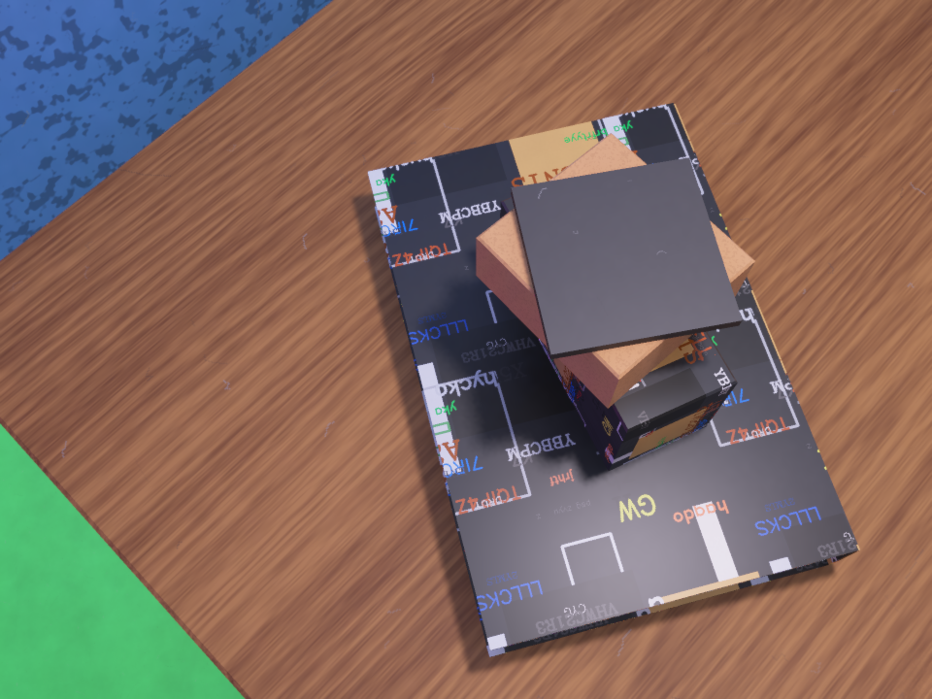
Input: How much distance lies between the tile at 623,258 and point 910,213, point to point?
Output: 196 millimeters
Input: What's the camera's distance to point 370,174?
Output: 392 millimeters
Input: The tile at 623,258 vs the book at 538,449, which is nearer the lens?
Output: The tile
Input: What distance separates point 702,323 from the camera?
Output: 278 millimeters
